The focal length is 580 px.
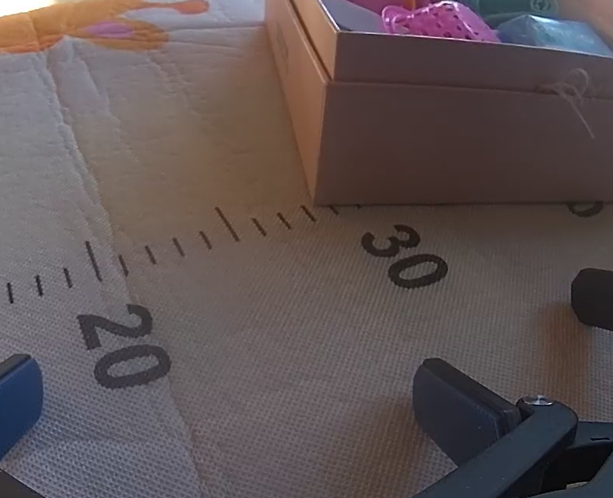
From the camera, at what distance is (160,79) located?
0.29 meters

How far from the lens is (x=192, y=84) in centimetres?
28.5

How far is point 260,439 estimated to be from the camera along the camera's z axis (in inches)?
5.70

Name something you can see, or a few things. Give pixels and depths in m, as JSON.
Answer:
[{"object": "pink cardboard box", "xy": [494, 133], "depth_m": 0.206}, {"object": "mat", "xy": [225, 196], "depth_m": 0.219}]

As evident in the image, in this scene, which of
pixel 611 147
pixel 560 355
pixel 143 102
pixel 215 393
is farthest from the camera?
pixel 143 102

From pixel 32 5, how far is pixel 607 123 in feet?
2.72

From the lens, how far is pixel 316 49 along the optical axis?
202 millimetres

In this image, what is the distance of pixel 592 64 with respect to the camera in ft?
0.63

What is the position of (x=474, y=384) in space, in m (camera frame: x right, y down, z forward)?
(0.036, 0.029, 0.118)

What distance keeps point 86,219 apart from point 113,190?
0.77 inches

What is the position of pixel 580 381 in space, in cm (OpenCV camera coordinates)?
(8.9, 4.2, 16.8)

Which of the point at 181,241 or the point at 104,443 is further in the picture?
the point at 181,241

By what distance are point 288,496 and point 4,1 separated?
846mm

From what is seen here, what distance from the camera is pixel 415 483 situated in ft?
0.46

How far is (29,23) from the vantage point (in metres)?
0.34

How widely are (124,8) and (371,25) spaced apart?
19.2cm

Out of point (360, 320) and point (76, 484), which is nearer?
point (76, 484)

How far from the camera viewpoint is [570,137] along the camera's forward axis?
0.21 metres
